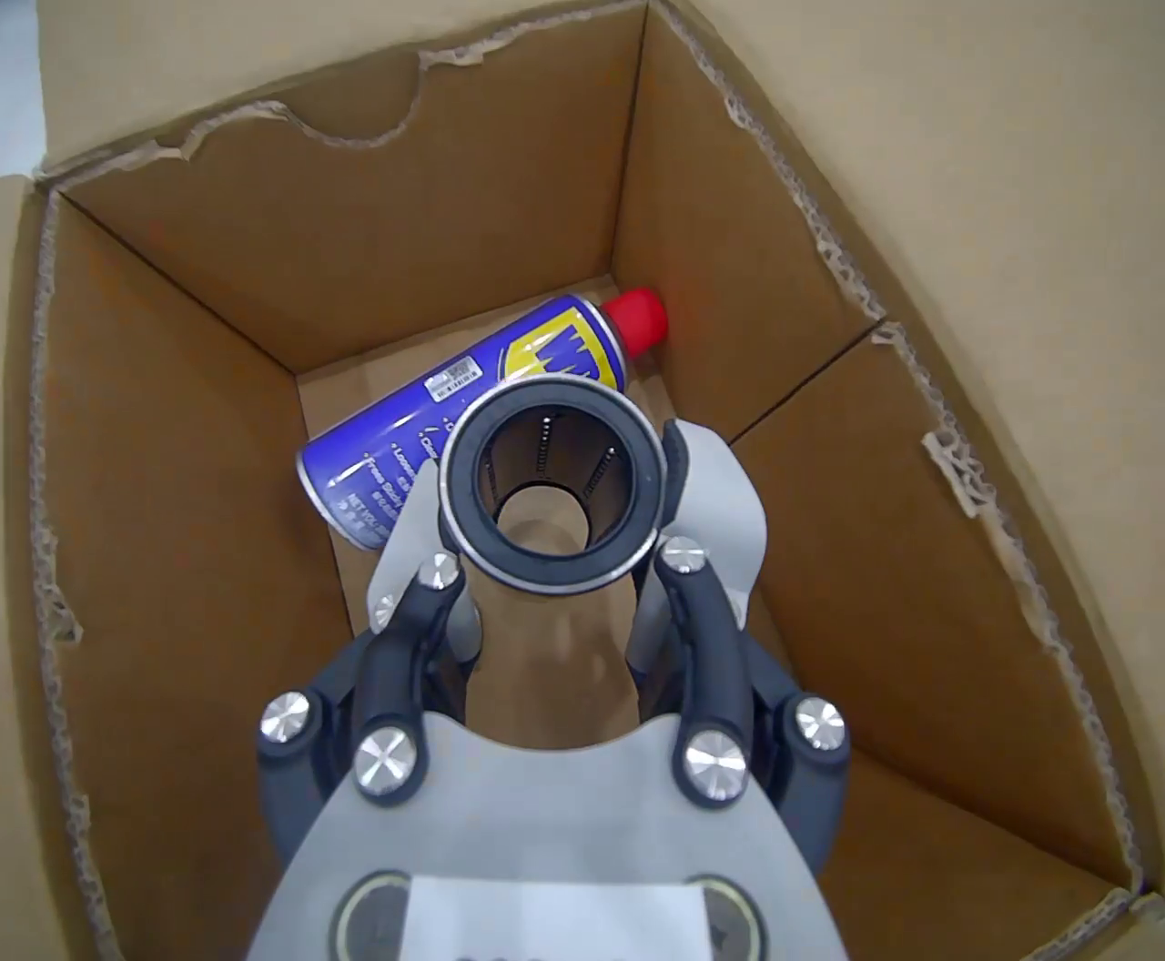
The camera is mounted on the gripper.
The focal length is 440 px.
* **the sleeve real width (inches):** 2
